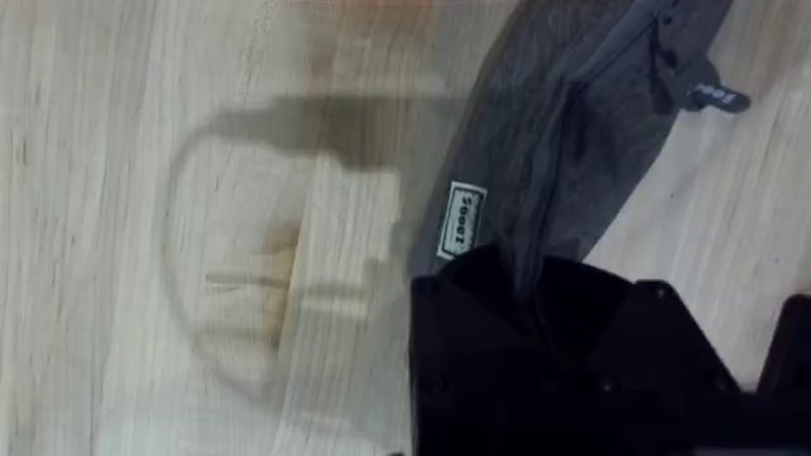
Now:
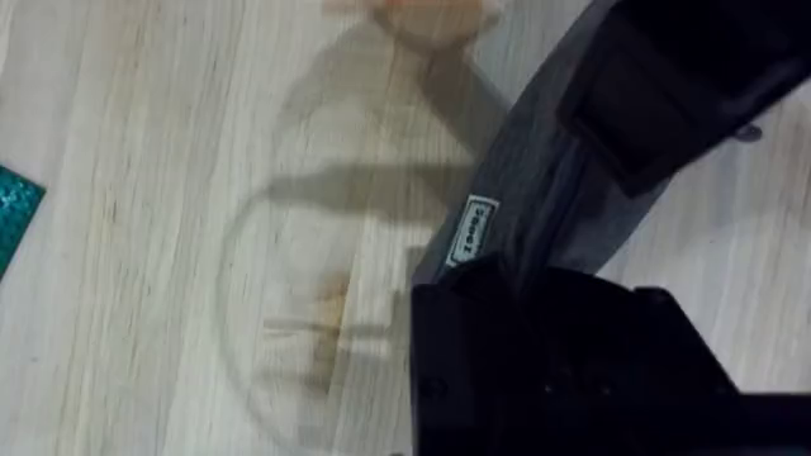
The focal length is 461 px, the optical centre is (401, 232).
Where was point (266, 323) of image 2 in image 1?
[209, 277]
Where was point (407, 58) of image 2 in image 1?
out of view
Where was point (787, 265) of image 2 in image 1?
[741, 219]
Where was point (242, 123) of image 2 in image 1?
[173, 51]
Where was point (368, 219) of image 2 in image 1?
[319, 164]
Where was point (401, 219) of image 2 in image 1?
[356, 165]
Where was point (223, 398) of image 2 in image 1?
[164, 355]
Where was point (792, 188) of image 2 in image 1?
[754, 141]
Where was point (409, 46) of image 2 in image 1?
out of view
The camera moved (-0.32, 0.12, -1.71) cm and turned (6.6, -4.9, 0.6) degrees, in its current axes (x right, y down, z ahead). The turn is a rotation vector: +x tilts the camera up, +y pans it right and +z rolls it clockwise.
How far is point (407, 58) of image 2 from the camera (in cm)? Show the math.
In image 1: out of view, so can't triangulate
Estimated depth ≈ 27.0 cm
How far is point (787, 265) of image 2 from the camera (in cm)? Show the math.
In image 1: (741, 219)
Lens distortion: small
Without the rotation = (741, 219) rotated by (-6.6, 4.9, -0.6) degrees = (807, 269)
Shift in x = 807 - 787 = 20 px
Pixels from centre = 807 - 401 = 406 px
Depth = (focal length * move right - pixels from centre * move ahead) / shift = (461 * (-0.32) - 406 * (-1.71)) / 20 = (-147.52 - (-694.26)) / 20 = 546.74 / 20 = 27.3 cm
